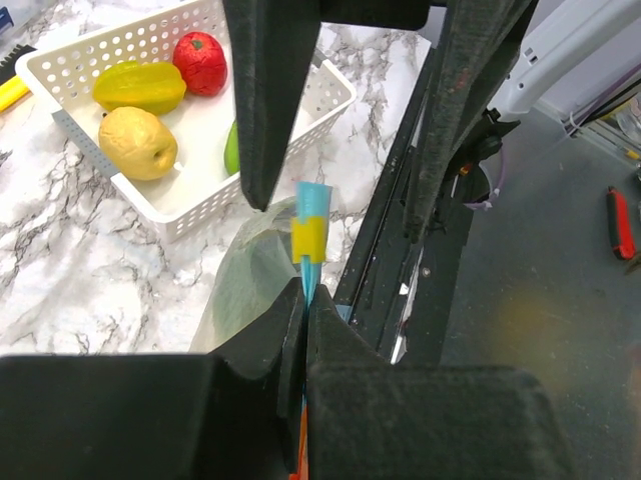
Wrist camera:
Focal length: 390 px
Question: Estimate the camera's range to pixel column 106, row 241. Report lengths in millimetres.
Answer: Its depth is about 401 millimeters.

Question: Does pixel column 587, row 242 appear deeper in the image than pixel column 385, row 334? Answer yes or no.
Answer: yes

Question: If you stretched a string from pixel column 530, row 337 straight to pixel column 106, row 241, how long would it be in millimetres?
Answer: That's roughly 546 millimeters.

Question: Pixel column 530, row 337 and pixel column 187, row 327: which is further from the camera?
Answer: Farther: pixel column 530, row 337

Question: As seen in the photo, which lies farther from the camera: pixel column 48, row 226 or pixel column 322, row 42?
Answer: That would be pixel column 322, row 42.

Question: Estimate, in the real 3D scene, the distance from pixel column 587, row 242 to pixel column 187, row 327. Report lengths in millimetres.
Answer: About 643 millimeters.

